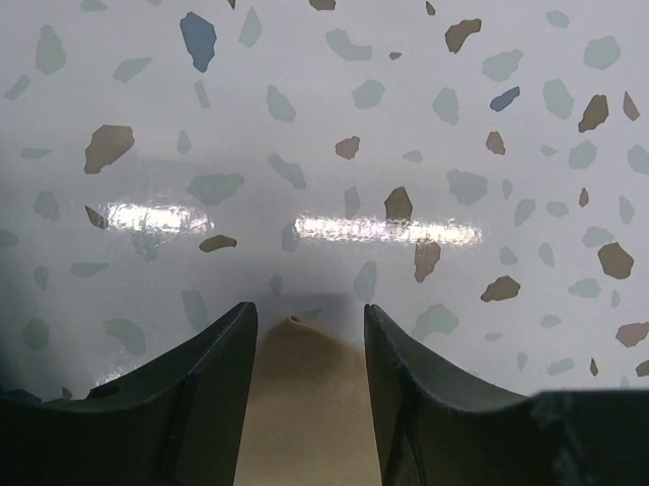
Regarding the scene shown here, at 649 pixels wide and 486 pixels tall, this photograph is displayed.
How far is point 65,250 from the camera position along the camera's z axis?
14.6cm

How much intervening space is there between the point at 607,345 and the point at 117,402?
0.700ft

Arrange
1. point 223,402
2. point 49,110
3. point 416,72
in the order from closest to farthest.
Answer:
point 223,402 < point 49,110 < point 416,72

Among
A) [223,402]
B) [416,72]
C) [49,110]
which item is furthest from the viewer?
[416,72]

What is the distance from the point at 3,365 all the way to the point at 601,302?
0.839ft

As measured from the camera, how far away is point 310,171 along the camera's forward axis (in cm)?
16.0

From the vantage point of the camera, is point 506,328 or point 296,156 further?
point 506,328

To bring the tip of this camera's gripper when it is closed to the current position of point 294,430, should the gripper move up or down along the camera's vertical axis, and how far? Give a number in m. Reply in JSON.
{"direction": "down", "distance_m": 0.053}

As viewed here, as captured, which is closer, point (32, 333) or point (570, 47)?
point (32, 333)

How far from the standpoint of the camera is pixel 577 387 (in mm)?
189

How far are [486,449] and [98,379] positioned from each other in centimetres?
15.3

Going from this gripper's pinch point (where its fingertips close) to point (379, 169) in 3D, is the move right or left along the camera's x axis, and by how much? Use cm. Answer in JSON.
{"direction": "right", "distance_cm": 2.8}

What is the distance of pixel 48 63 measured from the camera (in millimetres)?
141

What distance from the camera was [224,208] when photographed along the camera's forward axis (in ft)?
0.508

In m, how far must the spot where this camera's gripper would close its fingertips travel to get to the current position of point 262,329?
0.025

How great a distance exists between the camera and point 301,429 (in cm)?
16.5

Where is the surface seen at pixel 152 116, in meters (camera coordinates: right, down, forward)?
(-0.067, -0.049, 0.148)

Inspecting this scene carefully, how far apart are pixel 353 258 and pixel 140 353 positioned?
92mm

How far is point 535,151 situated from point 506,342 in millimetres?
88

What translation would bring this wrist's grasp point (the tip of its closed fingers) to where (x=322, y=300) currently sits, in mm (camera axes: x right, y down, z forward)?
(5, -2, 16)

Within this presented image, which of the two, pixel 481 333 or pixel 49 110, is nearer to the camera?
pixel 49 110

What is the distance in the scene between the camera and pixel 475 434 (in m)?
0.045

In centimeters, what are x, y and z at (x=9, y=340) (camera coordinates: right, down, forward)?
(-11.9, 3.5, 14.5)

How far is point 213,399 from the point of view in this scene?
89mm

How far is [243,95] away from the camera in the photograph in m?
0.154

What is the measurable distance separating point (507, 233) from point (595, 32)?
10.1cm

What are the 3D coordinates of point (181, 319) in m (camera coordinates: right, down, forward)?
(-0.059, 0.029, 0.155)
